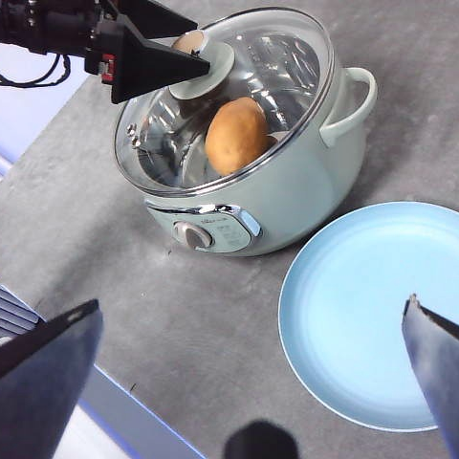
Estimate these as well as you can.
> What's the actual width across the steamer? Roughly is fine. Tell me briefly.
228 mm, roughly.
> I want to know how far the potato is from the camera. Roughly is fine. Answer in a sentence.
The potato sits about 435 mm away.
> Please report the distance between the lens and the steamer. Roughly is fine. Answer in a sentence.
It's 388 mm away.
